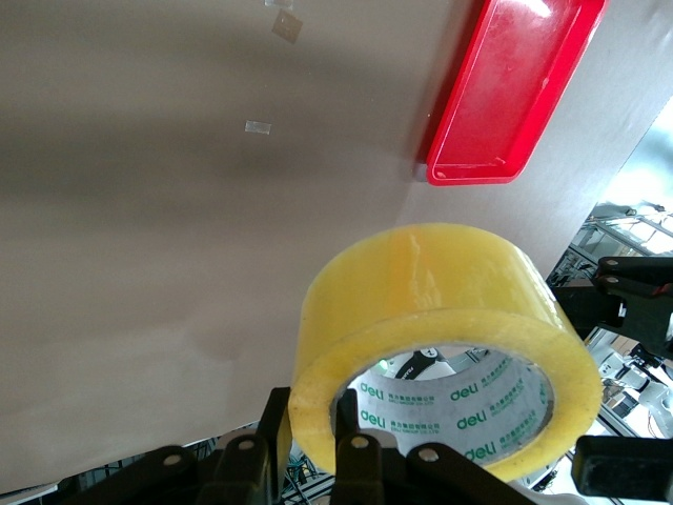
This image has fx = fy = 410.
The point at (168, 312) farther than the point at (544, 403) by? Answer in cm. Answer in JSON.
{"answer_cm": 42.4}
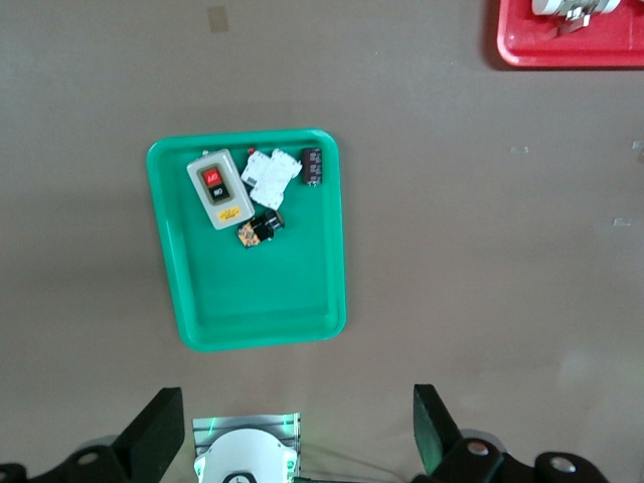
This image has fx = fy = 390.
The point at (450, 326) farther than the point at (108, 188) by? Answer in cm. Answer in JSON.
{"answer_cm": 14.1}
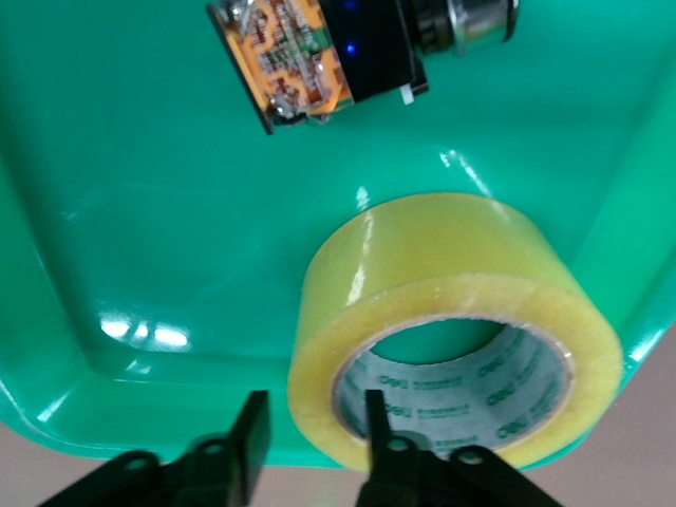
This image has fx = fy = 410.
The point at (128, 260) farther than the point at (414, 22) by? Answer in cm. Answer in JSON.
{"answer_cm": 6.9}
